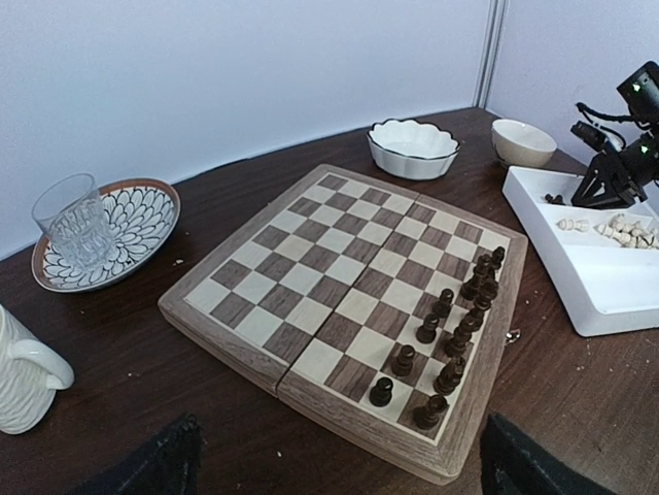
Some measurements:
* **forward gap from fingertips along the gripper's axis to the patterned plate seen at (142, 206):** 13 in
* **TCP lateral offset to the dark pawn seen at (426, 415):** 2 in to the right
* **the board seen at (307, 301) fingertip range:** 8 in
* **the dark pawn seen at (426, 415) forward offset from the gripper tips along the gripper's axis:** 3 in
